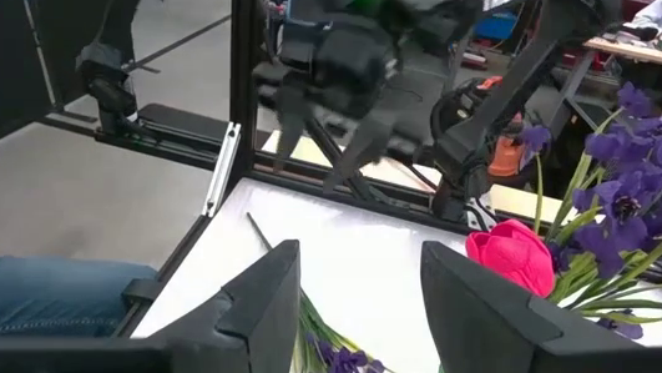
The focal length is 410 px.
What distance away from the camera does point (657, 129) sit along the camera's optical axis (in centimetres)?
29.2

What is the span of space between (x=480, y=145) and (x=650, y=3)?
3553mm

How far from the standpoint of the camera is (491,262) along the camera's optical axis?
0.179m

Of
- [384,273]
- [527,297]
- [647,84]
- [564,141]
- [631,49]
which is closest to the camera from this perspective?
[527,297]

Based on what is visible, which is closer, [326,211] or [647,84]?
[326,211]

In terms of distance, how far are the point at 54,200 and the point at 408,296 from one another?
1799mm

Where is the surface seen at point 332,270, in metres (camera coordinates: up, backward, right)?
(-0.117, -0.567, 0.002)

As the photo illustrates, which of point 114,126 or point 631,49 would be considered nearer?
point 114,126

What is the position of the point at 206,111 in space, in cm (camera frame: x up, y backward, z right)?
(47.6, -254.7, -79.4)

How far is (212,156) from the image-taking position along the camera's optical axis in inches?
28.26

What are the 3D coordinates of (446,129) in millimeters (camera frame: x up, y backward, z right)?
(84, -593, 170)

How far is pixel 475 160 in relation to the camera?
22.94 inches

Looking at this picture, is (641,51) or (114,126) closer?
(114,126)

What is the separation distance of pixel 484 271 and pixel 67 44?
2824 mm

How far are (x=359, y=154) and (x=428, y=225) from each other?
315mm

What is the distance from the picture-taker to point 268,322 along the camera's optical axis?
68 mm

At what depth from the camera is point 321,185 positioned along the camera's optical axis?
0.698 m

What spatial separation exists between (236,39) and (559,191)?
7.005 ft

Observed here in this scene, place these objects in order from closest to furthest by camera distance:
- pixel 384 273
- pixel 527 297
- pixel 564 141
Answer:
1. pixel 527 297
2. pixel 384 273
3. pixel 564 141

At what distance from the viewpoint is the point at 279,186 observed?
27.37 inches

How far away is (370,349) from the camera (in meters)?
0.479

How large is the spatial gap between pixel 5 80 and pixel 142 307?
7.084 ft

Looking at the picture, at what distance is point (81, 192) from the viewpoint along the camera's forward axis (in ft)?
5.958
